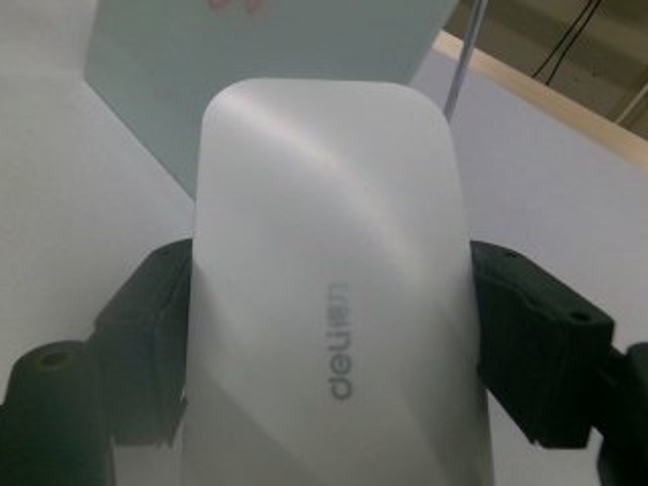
Is the board at column 268, row 61 more than 400mm from where the picture was taken? (Y/N)
Answer: N
Is point column 533, row 276 more than 38mm from where the picture was taken? (Y/N)
Answer: Y
Is the eraser at column 333, row 294 more than 100mm from where the picture was taken? (Y/N)
Answer: N
Is point column 511, row 264 more than 43mm from where the picture was taken? (Y/N)
Answer: Y
Is point column 130, row 138 more than 200mm from where the picture was taken? (Y/N)
Answer: Y
Is point column 341, row 165 more than 58mm from where the picture was taken? (Y/N)
Answer: Y
Say how far the board at column 268, row 61 is from the eraser at column 333, row 294. Measure in mm. A rough figure will do.
Answer: 140mm
